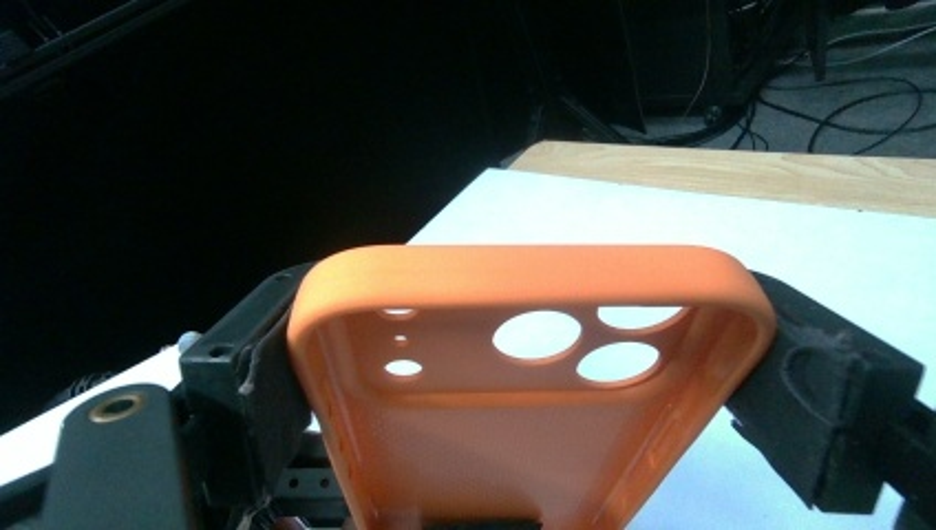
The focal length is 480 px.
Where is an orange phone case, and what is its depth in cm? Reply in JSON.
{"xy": [480, 431], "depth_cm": 9.9}
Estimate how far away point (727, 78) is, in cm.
147.3
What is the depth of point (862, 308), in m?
0.29
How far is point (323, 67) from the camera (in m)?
1.03
